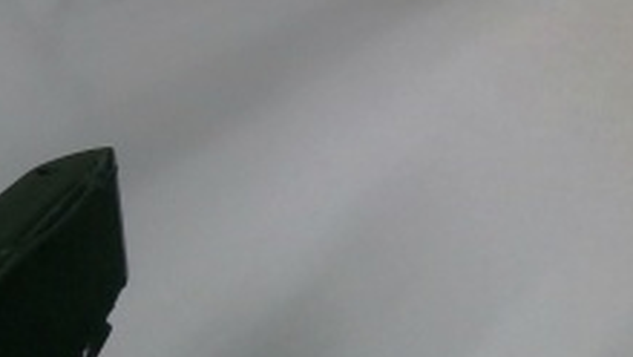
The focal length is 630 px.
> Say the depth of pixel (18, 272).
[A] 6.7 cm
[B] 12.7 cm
A
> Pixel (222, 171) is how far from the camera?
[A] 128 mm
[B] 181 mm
B
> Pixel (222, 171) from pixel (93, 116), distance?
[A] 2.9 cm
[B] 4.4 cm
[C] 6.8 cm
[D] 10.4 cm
B
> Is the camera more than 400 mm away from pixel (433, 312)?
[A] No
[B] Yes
A
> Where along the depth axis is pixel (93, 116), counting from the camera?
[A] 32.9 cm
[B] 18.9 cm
B
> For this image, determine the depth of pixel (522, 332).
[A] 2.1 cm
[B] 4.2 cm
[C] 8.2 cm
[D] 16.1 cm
D
